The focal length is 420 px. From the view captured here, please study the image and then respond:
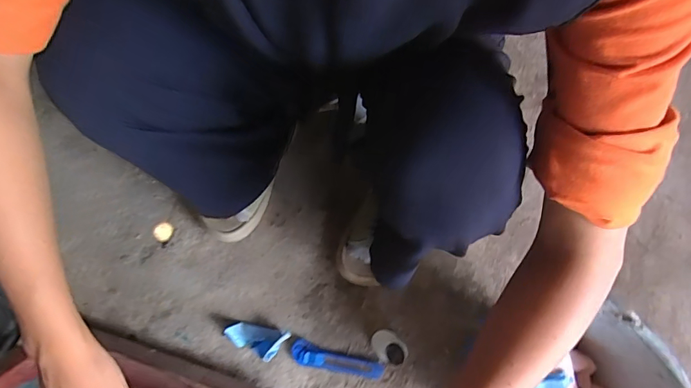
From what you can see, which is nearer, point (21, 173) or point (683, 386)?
point (21, 173)

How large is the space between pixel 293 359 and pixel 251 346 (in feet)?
0.207

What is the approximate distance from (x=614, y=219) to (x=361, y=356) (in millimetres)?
447

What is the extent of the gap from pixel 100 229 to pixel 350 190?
0.404 metres

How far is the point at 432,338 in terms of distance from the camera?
2.061 ft

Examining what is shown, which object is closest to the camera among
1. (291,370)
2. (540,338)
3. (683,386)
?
(540,338)

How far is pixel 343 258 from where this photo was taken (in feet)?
2.032

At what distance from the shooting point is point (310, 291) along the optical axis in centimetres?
64.3

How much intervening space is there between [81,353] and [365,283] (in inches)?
14.39

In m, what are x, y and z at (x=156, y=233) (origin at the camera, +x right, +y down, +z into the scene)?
(-0.301, 0.063, 0.665)

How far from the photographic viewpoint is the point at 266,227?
2.192 feet

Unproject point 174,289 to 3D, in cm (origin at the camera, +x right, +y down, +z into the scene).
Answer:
(-26.3, 14.7, 64.3)

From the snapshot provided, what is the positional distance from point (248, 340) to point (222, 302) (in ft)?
0.233

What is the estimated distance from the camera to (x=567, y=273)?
289 millimetres

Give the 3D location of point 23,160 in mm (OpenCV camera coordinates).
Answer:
(-237, -24, 308)

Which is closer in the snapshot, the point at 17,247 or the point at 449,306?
the point at 17,247

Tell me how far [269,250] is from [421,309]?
250 millimetres

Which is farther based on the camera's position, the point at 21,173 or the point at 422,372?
the point at 422,372

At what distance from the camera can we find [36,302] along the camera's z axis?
12.16 inches

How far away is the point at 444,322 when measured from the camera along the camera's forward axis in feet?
2.081

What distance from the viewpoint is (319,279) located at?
2.122 ft

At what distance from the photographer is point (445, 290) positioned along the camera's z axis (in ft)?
2.109

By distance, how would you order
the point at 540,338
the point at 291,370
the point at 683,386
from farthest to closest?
the point at 291,370 → the point at 683,386 → the point at 540,338
